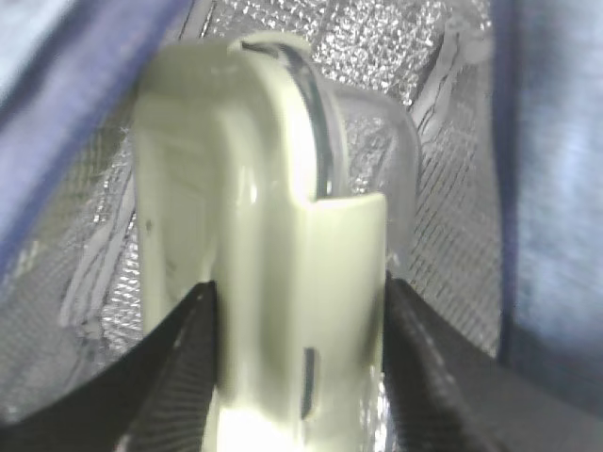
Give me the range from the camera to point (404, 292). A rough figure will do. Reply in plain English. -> The distance between the camera and point (404, 292) comes out to 10 centimetres.
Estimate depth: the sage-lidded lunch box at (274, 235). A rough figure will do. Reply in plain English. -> Judging by eye, the sage-lidded lunch box at (274, 235) is 9 centimetres from the camera.
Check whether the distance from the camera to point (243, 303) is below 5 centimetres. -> nope
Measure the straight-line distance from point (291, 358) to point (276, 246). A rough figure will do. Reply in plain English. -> As the crow flies, point (291, 358) to point (276, 246) is 2 centimetres.
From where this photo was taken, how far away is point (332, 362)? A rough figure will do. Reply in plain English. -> In camera coordinates, point (332, 362) has a depth of 10 centimetres.
